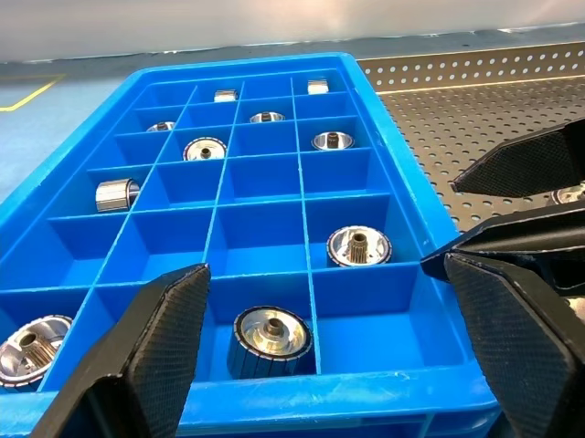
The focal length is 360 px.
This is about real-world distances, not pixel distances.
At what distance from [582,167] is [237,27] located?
59.1 cm

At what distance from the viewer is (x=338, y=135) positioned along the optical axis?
0.277 m

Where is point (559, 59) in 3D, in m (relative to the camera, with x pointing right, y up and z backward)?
(0.360, 0.216, -0.479)

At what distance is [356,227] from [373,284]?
37 mm

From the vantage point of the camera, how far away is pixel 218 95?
0.345 metres

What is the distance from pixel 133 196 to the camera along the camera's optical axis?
232mm

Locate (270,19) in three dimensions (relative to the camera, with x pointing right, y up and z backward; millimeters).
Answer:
(-36, 335, -596)

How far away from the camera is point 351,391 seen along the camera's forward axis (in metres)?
0.106

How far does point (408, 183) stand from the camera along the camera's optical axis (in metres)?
0.180

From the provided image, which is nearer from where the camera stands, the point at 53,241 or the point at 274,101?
the point at 53,241

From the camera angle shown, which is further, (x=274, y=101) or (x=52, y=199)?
(x=274, y=101)

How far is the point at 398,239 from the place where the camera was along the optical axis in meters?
0.187

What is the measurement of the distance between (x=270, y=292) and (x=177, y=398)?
0.299ft

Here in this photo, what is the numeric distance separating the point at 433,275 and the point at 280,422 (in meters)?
0.080

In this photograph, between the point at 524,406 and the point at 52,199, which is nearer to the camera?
the point at 524,406

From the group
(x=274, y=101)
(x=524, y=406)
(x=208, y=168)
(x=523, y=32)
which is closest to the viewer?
(x=524, y=406)

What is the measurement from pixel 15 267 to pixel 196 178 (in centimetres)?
11.5

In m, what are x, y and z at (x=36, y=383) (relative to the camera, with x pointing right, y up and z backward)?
(-0.101, -0.065, -0.141)

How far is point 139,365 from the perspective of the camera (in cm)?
6.3

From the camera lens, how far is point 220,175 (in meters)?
0.249

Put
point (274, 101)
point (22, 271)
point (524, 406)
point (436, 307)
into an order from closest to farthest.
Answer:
point (524, 406) → point (436, 307) → point (22, 271) → point (274, 101)

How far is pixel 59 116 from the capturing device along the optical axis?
17.41 inches

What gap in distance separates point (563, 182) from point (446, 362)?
0.092m
